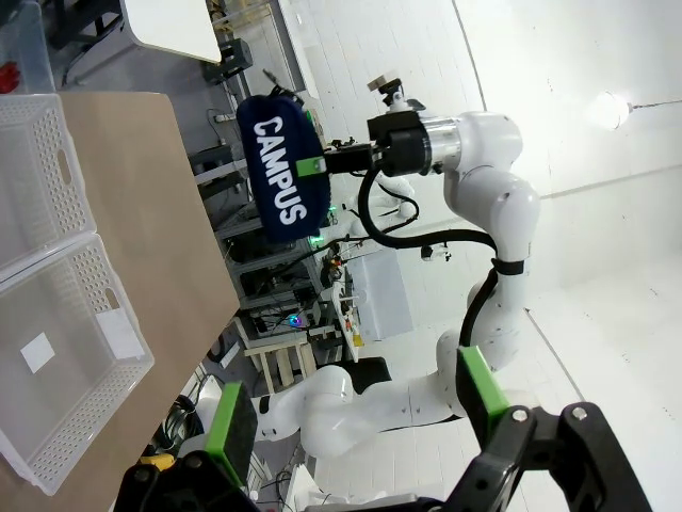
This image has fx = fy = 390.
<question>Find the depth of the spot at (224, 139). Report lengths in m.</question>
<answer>3.35</answer>
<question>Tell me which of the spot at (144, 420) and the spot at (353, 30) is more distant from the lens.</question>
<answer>spot at (353, 30)</answer>
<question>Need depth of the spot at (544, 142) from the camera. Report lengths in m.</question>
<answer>3.78</answer>
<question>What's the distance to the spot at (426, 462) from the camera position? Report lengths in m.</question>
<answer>2.81</answer>
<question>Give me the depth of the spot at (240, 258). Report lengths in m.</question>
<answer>2.61</answer>
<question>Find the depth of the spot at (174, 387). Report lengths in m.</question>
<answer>0.66</answer>
